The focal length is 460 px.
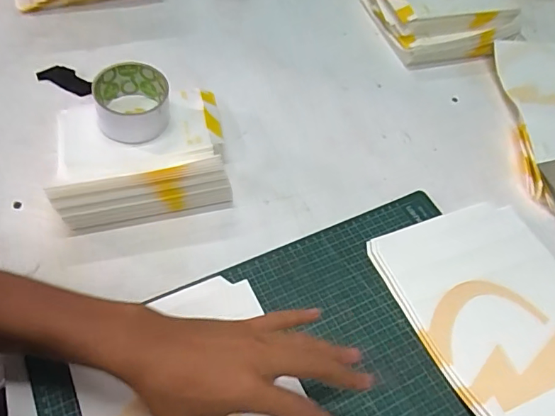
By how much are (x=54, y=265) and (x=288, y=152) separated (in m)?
0.290

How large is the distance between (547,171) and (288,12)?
0.437 meters

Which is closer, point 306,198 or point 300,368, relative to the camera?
point 300,368

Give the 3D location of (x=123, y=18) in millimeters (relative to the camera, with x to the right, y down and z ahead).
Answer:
(-245, -301, 716)

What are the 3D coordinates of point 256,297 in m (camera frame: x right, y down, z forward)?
(-0.021, 0.087, 0.452)

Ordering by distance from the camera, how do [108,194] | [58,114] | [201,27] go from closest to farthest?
[108,194], [58,114], [201,27]

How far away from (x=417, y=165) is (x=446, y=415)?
28.3 cm

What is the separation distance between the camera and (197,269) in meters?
0.470

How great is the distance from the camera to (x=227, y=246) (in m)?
0.483

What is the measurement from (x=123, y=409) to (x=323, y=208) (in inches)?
11.15

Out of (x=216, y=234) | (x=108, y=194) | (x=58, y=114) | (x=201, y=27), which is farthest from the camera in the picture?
(x=201, y=27)

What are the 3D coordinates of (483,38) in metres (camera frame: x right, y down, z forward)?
(0.295, -0.245, 0.696)

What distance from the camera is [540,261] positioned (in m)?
0.517

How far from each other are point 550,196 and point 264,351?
1.364 ft

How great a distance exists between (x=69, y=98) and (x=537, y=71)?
64.9 cm

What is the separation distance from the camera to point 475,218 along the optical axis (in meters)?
0.537

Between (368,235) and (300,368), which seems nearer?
(300,368)

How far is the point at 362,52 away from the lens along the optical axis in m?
0.694

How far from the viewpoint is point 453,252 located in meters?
0.504

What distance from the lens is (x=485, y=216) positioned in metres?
0.541

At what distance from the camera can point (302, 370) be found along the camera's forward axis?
32.9 centimetres

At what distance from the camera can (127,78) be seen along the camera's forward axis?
534 millimetres
